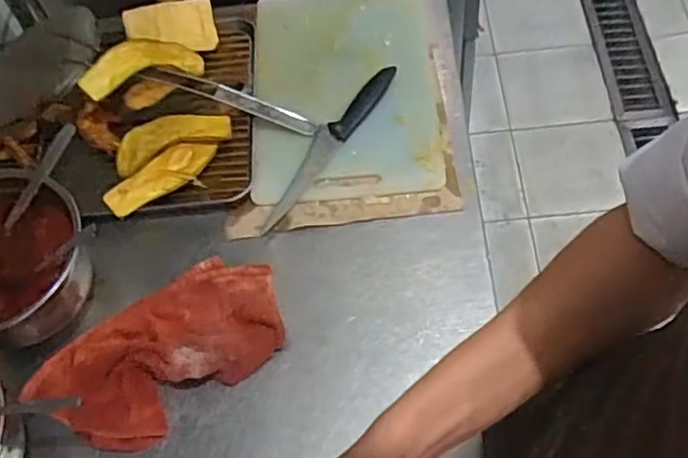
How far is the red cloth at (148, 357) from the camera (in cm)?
67.0
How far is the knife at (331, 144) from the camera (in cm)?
78.4
